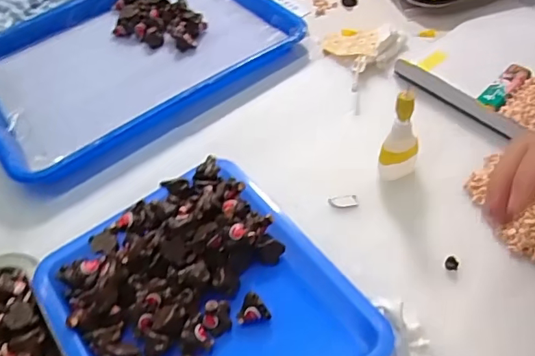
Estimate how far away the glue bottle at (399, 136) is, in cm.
40.9
